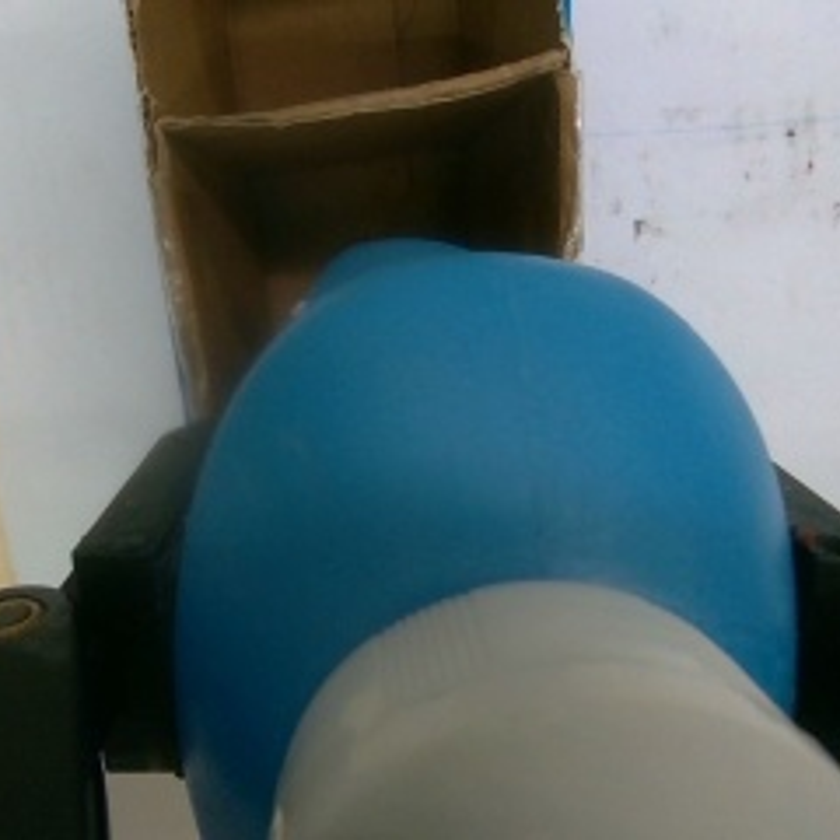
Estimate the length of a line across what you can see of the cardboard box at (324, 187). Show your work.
Actual size ≈ 9.9 cm
Endpoints: (158, 208), (575, 156)
Apparent size = √((575 - 158)² + (208 - 156)²) = 420 px
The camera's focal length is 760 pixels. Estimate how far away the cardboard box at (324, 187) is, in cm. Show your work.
Depth = focal length × actual size / apparent size = 760 × 9.9 / 420 = 17.9 cm
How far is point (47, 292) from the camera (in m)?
0.352
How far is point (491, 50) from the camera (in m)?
0.266
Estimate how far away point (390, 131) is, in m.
0.228
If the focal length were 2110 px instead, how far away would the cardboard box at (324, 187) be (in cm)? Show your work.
Depth = focal length × actual size / apparent size = 2110 × 9.9 / 420 = 49.7 cm
